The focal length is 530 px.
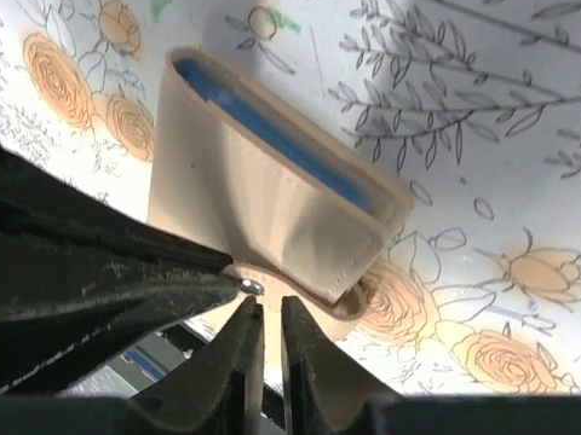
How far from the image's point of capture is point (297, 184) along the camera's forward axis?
0.136 m

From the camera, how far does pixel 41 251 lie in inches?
4.19

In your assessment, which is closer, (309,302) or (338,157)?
(338,157)

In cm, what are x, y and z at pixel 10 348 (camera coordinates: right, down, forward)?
(-7.0, 3.3, 12.6)

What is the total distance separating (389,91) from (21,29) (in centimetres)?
15.4

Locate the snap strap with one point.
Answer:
[275,288]

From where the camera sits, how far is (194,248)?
0.154 metres

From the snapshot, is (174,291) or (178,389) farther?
(174,291)

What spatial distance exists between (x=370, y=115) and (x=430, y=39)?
0.024 meters

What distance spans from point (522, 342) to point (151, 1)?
0.138 m

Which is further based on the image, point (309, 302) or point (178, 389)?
point (309, 302)

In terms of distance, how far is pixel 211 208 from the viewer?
0.160 metres

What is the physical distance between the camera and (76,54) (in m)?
0.186

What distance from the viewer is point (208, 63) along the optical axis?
144 millimetres

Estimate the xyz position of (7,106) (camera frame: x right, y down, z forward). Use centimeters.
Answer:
(-13.4, -5.2, 24.5)

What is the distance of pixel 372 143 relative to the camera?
13.2 cm

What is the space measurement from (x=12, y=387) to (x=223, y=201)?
75 mm

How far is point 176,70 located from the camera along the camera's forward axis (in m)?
0.139
